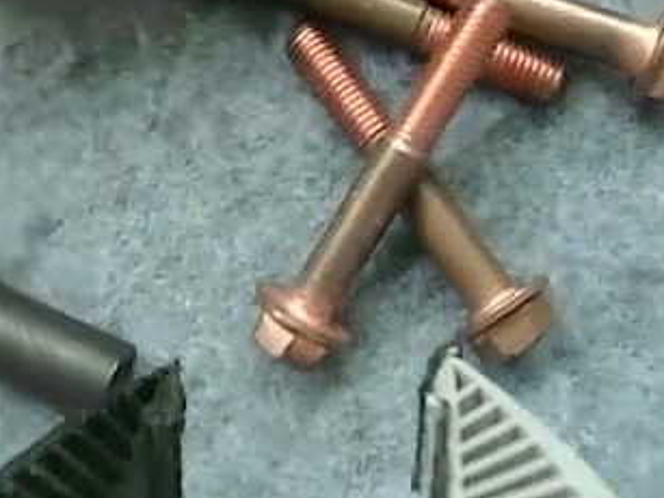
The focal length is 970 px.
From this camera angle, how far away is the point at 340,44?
195mm

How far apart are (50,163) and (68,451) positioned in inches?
3.98

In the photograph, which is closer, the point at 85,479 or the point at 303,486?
the point at 85,479

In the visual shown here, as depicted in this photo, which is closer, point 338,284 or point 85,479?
point 85,479

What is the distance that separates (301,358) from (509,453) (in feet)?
0.249

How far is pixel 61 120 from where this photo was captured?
0.197m

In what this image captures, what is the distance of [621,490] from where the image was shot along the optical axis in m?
0.191

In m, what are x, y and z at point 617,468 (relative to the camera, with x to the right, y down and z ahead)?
(0.054, 0.041, 0.192)

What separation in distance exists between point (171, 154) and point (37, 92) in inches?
1.24

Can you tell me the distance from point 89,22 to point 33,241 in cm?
4.7

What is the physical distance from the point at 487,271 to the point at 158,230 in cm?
6.5

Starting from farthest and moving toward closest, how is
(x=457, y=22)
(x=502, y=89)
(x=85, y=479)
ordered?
(x=502, y=89) > (x=457, y=22) > (x=85, y=479)

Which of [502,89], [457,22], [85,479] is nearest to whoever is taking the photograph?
[85,479]

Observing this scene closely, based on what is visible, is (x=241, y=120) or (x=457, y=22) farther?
(x=241, y=120)

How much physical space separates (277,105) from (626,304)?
0.077 m

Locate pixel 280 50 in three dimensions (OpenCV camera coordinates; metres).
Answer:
(-0.010, -0.040, 0.197)

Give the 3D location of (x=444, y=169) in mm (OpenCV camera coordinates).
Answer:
(22, -16, 195)

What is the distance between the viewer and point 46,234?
0.197 m

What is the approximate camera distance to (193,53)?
19.7 cm

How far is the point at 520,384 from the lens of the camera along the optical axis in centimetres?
19.3

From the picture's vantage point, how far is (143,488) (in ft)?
0.379

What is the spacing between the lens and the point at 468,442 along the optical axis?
0.369 ft

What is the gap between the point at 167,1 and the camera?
0.198m
